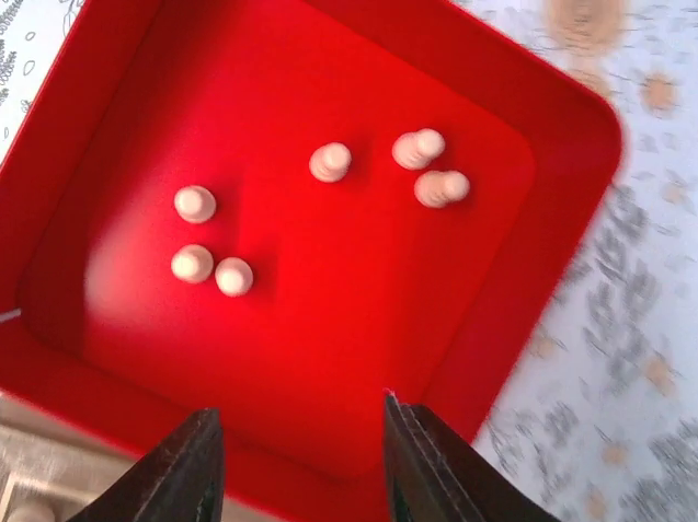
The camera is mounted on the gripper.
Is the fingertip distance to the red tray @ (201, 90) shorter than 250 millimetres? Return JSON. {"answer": true}
